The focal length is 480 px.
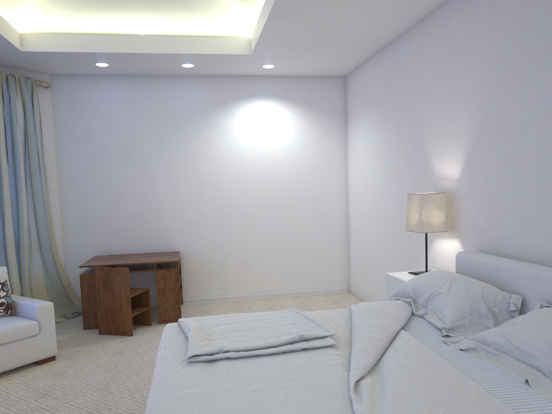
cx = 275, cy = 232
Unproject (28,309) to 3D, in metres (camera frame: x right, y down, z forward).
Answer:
(-1.86, 0.58, 3.59)

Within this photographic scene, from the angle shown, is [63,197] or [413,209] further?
[63,197]

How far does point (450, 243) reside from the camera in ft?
11.2

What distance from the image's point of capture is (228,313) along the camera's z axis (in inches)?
192

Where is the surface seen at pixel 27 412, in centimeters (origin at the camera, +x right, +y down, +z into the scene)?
(-145, 105, 278)

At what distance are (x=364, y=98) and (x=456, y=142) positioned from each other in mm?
1835

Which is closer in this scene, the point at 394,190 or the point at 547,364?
the point at 547,364

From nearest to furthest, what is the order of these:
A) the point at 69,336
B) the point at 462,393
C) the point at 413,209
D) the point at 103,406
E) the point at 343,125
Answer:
the point at 462,393
the point at 103,406
the point at 413,209
the point at 69,336
the point at 343,125

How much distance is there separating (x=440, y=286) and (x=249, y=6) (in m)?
2.91

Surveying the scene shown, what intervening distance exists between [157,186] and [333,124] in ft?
6.94

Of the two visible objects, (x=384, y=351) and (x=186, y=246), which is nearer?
(x=384, y=351)

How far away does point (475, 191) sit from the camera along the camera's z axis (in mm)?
3076

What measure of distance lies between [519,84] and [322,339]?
1777 millimetres

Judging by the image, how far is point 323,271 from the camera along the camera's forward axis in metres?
5.61

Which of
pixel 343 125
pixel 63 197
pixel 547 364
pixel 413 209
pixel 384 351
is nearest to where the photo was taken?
pixel 547 364

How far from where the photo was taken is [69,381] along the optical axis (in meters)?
3.23

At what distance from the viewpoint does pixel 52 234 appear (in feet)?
16.2

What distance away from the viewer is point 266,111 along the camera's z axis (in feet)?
17.5

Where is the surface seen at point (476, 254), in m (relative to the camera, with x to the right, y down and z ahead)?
(1.20, 0.13, 2.85)

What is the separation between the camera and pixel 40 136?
188 inches

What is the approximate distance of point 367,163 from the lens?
16.1 ft

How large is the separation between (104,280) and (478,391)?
11.2 ft

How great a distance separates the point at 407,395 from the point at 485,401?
0.25m
